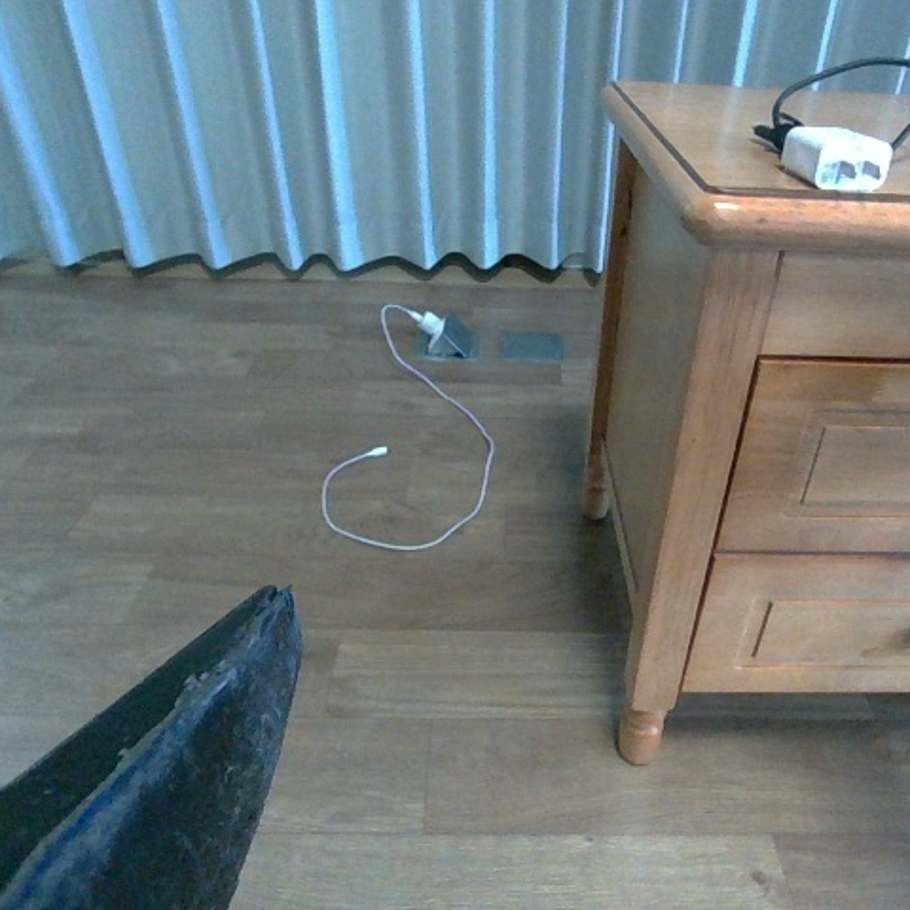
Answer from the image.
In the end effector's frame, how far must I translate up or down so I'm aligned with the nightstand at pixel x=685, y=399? down by 0.123 m
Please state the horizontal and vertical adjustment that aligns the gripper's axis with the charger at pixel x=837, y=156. right by 0.149 m, up by 0.016 m
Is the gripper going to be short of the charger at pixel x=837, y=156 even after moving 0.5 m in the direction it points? no
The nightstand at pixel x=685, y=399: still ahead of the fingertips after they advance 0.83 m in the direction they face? no
